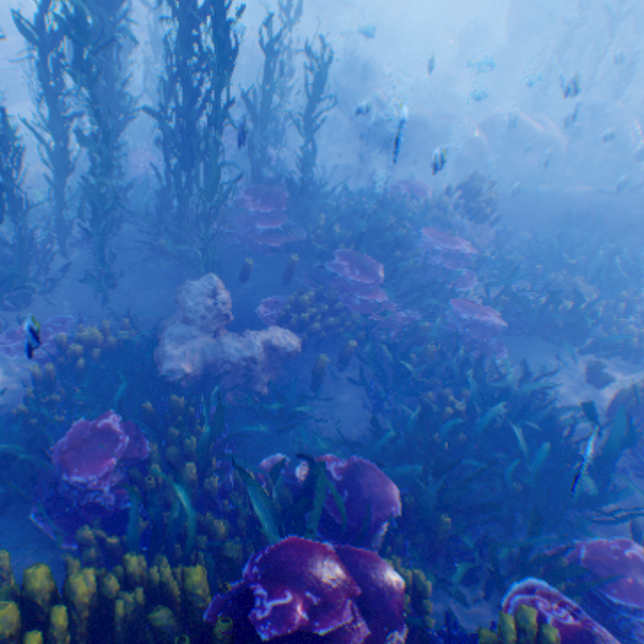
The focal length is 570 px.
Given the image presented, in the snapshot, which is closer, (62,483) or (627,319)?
(62,483)

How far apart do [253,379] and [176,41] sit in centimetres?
527

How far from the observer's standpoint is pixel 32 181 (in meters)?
13.2

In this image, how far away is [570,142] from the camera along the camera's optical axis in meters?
19.4

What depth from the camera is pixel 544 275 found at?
1325 cm

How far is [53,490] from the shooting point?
6168 millimetres

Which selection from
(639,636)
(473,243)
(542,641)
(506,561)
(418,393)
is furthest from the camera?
(473,243)

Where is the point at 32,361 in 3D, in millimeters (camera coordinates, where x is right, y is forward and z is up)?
(-4652, 8484, -636)

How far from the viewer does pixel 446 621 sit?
16.2 ft

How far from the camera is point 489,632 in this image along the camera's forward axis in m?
4.32

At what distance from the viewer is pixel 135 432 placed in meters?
6.81

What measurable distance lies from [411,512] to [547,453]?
2342 millimetres

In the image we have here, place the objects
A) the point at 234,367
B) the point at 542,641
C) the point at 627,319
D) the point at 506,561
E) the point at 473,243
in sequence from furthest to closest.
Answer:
the point at 473,243
the point at 627,319
the point at 234,367
the point at 506,561
the point at 542,641

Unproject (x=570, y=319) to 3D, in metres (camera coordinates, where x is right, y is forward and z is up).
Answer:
(4.58, 11.63, 0.08)

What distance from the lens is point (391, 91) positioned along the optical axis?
94.3 ft

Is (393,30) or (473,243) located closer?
(473,243)

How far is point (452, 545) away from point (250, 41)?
21.6 m

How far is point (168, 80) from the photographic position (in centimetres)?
862

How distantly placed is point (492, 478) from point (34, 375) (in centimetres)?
650

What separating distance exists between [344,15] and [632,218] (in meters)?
26.7

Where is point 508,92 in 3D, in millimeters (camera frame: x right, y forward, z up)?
(9965, 32763, 12704)

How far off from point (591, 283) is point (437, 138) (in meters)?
7.90

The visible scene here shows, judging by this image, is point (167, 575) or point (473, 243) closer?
point (167, 575)
